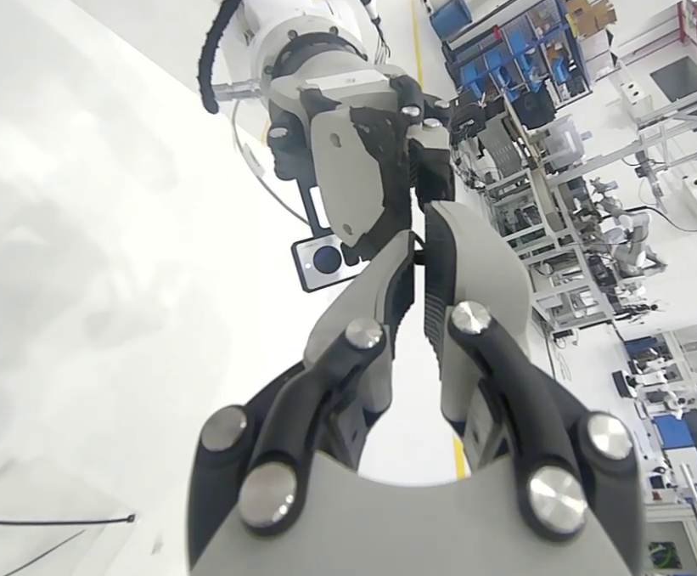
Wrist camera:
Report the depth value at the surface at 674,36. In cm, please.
It's roughly 499.2 cm from the lens.
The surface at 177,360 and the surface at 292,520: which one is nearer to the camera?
The surface at 292,520 is closer.
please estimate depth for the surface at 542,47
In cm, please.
The depth is 423.8 cm.
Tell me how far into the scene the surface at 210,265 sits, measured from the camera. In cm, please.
The depth is 52.5 cm.
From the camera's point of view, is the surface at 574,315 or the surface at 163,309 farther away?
That would be the surface at 574,315.
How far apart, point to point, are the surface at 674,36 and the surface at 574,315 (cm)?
Approximately 552.5 cm.
